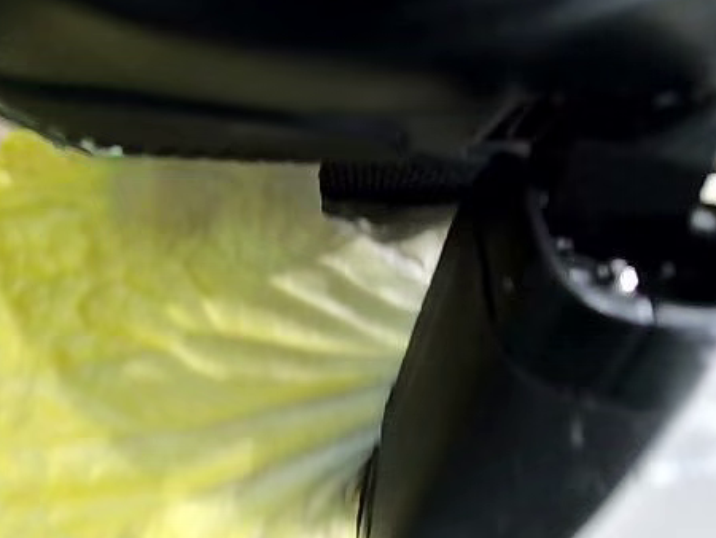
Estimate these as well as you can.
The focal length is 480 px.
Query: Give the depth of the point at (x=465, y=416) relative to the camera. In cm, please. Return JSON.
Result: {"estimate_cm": 6.0}
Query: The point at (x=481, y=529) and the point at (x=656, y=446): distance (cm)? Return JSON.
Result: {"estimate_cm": 2.6}
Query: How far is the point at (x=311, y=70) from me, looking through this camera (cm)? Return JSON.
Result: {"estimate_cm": 4.6}
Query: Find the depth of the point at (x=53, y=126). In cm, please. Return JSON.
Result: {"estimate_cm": 4.8}
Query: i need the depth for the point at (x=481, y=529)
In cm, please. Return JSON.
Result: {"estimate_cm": 6.6}
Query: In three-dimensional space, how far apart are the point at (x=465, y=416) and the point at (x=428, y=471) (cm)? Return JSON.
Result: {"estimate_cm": 1.3}
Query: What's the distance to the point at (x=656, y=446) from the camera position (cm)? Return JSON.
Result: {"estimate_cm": 5.8}
